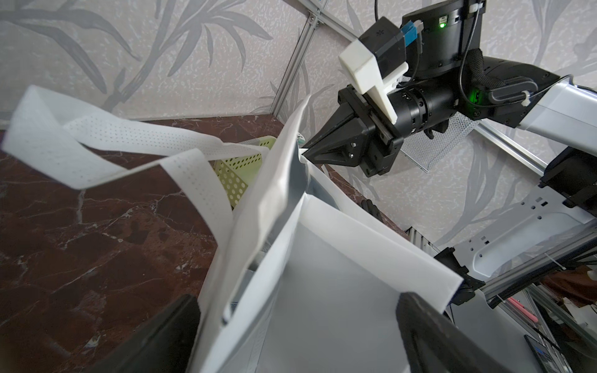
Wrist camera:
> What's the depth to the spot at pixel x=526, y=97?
Approximately 0.223 m.
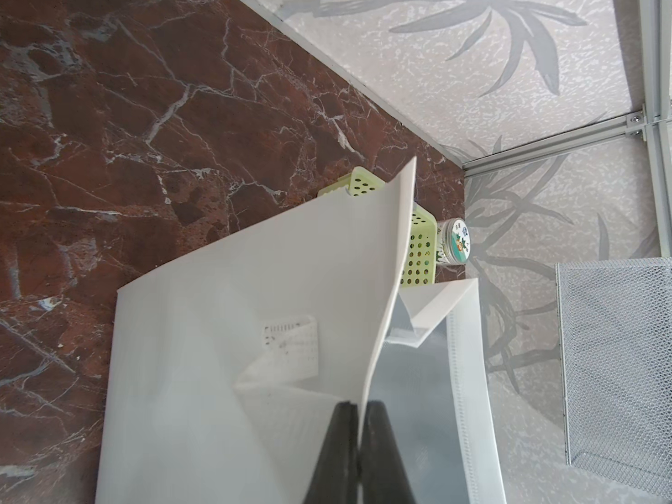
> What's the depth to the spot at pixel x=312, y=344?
Approximately 0.129 m.
